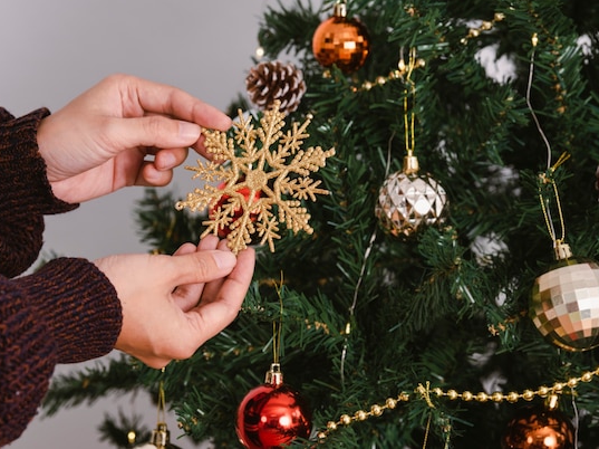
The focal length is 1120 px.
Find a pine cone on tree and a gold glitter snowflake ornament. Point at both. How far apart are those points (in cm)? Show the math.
Pine cone on tree: at (276, 85), depth ≈ 89.3 cm
Gold glitter snowflake ornament: at (257, 180), depth ≈ 82.0 cm
Offset across the image ≈ 7.9 cm
Depth offset = 89.3 - 82.0 = 7.3 cm
Straight-line distance = sqrt(offset across the image^2 + depth offset^2) = sqrt(7.9^2 + 7.3^2) = 10.8 cm
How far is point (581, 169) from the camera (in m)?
0.84
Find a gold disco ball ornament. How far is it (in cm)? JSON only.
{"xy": [576, 303], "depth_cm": 75.3}
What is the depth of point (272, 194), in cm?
82.2
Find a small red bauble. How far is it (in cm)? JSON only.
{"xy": [237, 209], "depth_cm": 82.0}
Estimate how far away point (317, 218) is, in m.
0.90
